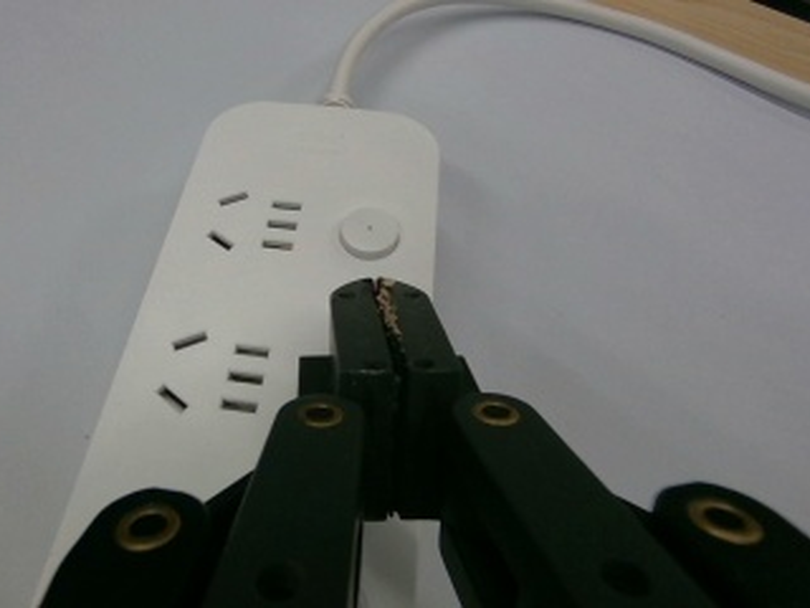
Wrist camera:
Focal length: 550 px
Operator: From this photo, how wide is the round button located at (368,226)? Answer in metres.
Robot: 0.014 m
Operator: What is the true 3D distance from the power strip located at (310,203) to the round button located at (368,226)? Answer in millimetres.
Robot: 17 mm
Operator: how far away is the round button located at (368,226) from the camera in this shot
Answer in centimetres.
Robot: 13.6 cm
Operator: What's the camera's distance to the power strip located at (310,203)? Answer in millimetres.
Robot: 142 mm
